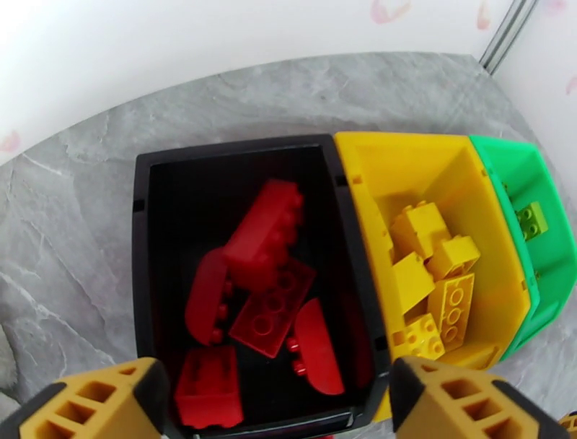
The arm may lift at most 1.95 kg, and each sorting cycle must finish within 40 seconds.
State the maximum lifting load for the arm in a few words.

1.95 kg at most

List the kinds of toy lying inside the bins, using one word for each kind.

Bricks

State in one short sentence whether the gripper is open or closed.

The gripper is open.

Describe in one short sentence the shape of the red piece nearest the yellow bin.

It is roughly a half circle with a curved side.

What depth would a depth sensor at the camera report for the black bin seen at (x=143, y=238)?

I'd say 142mm.

